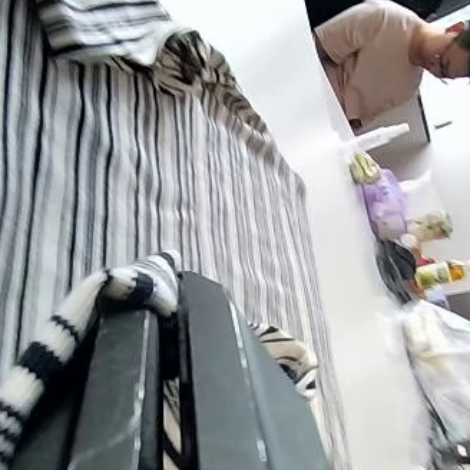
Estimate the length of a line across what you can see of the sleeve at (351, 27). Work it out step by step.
Actual size ~ 13.7 cm
Edges: (342, 12), (362, 45)
Size in pixels = sqrt((362 - 342)**2 + (45 - 12)**2) = 39 px
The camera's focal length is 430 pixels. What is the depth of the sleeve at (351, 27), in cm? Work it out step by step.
Distance from the camera = focal length * actual size / size in pixels = 430 * 13.7 / 39 = 151.1 cm
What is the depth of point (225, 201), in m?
0.287
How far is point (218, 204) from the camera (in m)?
0.274
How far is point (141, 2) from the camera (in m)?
0.227
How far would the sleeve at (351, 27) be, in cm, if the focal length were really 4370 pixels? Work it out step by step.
Distance from the camera = focal length * actual size / size in pixels = 4370 * 13.7 / 39 = 1535.1 cm
